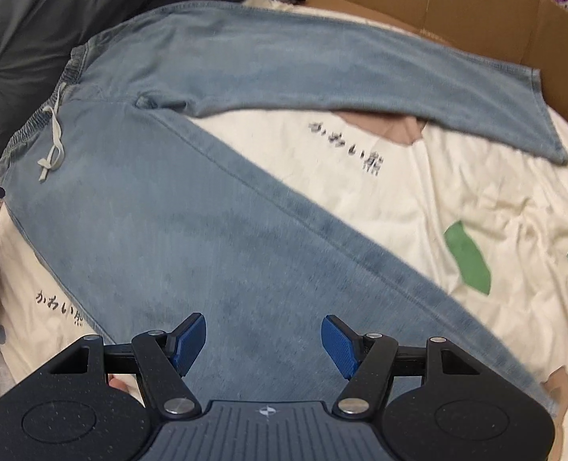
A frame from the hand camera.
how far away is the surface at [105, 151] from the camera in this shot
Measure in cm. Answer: ~36.2 cm.
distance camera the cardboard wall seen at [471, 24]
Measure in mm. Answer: ~377 mm.
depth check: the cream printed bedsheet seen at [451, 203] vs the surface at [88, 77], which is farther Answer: The surface at [88, 77].
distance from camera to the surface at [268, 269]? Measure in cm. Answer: ~27.1 cm.
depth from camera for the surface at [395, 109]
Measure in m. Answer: ~0.341 m.
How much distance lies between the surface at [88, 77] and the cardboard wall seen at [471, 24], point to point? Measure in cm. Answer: ~79.9 cm.
